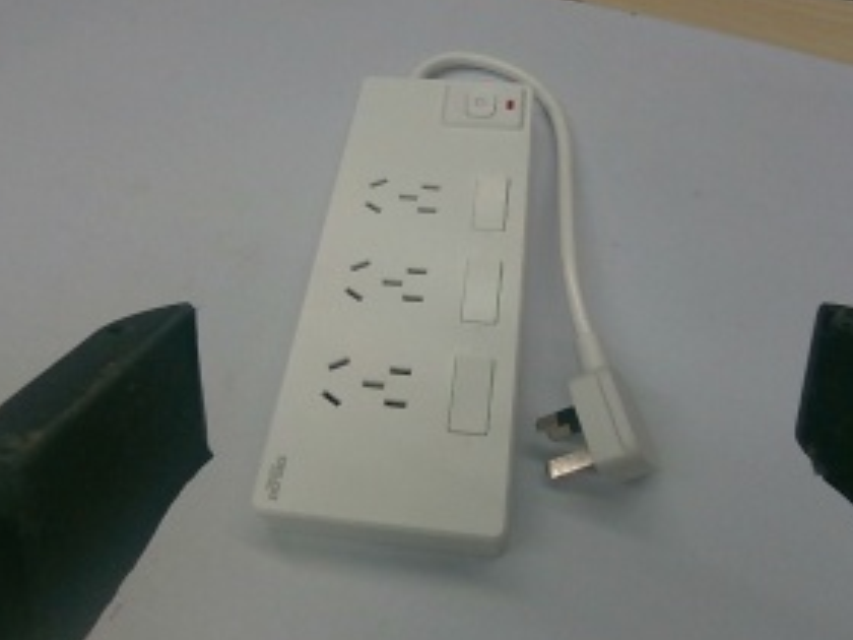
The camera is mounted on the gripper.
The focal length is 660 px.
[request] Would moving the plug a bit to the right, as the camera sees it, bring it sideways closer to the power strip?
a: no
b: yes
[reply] a: no
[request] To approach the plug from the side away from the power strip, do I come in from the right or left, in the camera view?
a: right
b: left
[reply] a: right
